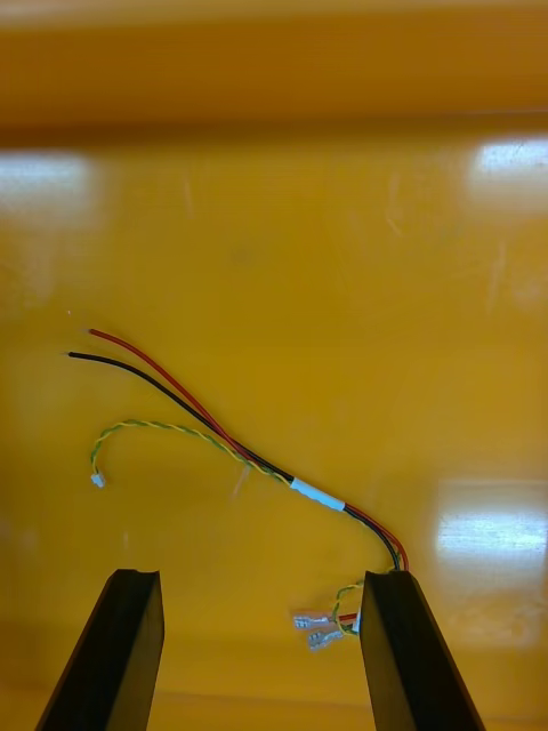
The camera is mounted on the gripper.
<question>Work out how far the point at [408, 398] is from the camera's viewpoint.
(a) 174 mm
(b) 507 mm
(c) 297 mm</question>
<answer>(a)</answer>
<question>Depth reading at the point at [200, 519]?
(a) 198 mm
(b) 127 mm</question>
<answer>(a)</answer>
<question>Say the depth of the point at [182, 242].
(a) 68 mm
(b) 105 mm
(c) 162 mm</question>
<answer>(c)</answer>
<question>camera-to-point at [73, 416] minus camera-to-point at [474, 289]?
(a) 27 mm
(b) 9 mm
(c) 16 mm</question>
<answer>(a)</answer>
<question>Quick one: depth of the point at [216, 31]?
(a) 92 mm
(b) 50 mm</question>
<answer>(a)</answer>
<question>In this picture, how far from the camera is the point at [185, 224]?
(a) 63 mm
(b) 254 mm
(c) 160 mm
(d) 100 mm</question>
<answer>(c)</answer>
